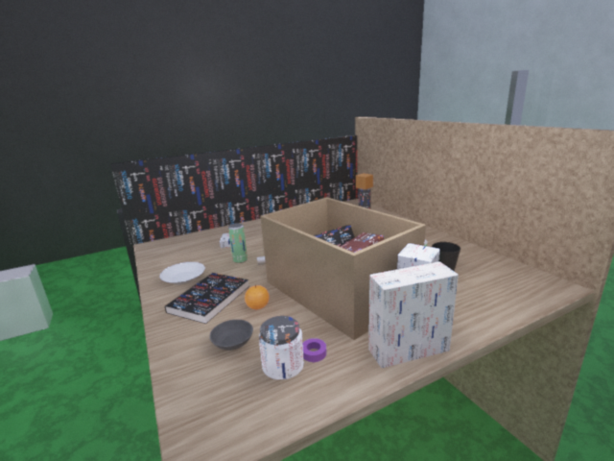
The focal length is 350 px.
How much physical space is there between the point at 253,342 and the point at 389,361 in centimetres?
31.8

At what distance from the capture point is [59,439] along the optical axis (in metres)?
1.403

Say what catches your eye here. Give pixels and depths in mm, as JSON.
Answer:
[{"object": "book", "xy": [207, 298], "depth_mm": 999}, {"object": "jar", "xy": [281, 347], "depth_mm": 695}, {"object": "can", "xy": [238, 243], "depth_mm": 1221}, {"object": "box", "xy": [411, 313], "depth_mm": 714}]

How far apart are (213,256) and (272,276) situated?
0.345 metres

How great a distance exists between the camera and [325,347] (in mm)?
787

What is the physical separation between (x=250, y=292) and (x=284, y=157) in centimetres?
87.1

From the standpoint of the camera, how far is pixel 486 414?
1408 mm

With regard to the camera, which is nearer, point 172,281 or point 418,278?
point 418,278

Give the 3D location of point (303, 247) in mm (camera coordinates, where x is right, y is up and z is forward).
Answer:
(-9, -43, 897)

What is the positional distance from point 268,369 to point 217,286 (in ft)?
1.313

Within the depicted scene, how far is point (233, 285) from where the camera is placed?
1.057m

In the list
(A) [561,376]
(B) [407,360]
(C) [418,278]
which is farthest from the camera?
(A) [561,376]

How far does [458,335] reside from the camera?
82.9 cm

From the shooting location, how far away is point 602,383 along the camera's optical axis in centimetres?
152.0

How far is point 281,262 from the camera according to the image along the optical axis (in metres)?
1.009

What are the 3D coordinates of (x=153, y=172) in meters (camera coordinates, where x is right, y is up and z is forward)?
(-0.614, 0.233, 1.419)

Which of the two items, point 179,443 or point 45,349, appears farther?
point 45,349

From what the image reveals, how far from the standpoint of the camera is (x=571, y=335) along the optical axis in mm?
1053
